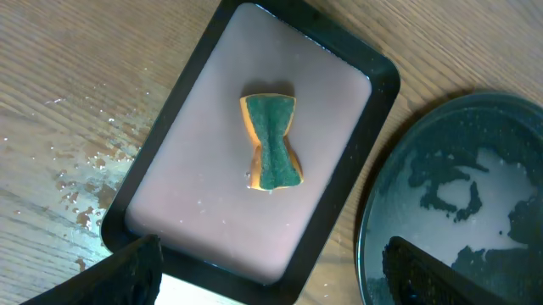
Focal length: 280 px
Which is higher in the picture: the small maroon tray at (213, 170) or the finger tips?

the small maroon tray at (213, 170)

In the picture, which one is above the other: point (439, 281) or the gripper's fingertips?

the gripper's fingertips

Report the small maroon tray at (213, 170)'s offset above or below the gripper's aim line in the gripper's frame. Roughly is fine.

down 6 centimetres

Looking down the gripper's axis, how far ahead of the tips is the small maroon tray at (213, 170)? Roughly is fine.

about 17 centimetres

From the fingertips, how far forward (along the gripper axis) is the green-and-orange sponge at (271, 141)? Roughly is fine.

about 16 centimetres

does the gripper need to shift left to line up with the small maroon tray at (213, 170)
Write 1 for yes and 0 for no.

1

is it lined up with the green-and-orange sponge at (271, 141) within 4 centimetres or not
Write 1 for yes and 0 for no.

1

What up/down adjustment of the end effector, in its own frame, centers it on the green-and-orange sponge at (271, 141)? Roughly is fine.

down 3 centimetres

